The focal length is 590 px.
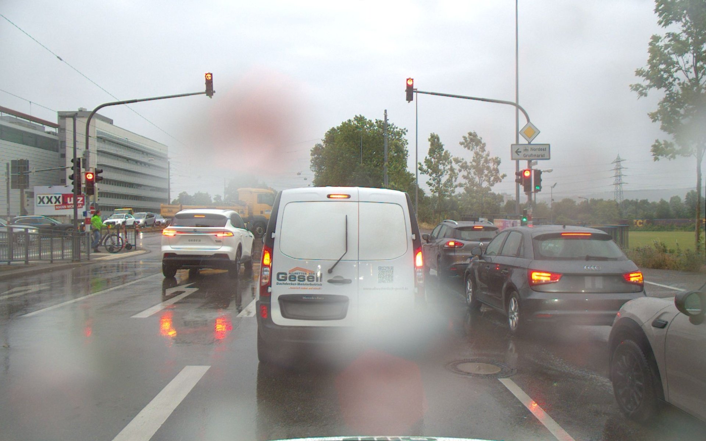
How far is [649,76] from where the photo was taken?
17.2m

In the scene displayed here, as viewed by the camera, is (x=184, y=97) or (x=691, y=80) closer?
(x=691, y=80)

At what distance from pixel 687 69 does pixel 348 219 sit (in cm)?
1483

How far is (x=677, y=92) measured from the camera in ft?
55.1

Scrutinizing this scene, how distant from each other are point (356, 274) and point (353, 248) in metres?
0.25

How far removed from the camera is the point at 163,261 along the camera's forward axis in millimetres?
14044

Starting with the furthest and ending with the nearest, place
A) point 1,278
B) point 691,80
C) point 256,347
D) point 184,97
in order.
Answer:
point 184,97, point 691,80, point 1,278, point 256,347

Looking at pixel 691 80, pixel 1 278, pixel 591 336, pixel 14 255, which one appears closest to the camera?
pixel 591 336

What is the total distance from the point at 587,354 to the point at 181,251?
9.82 m

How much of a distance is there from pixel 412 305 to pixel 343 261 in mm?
792

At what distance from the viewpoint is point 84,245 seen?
19572mm

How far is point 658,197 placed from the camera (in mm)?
21923

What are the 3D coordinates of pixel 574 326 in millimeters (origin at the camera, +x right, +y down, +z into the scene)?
(2627, 1272, 7246)

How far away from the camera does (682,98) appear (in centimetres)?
1681

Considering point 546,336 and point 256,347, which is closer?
point 256,347

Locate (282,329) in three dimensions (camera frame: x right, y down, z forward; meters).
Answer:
(-0.73, 1.02, 5.67)

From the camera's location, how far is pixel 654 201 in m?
21.9

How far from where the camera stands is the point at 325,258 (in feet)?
18.9

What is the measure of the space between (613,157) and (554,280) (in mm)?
16911

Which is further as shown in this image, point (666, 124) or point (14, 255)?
point (666, 124)

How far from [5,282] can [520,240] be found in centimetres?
1191

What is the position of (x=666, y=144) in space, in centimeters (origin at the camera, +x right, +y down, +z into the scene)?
(904, -203, 1743)

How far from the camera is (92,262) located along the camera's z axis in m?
19.4
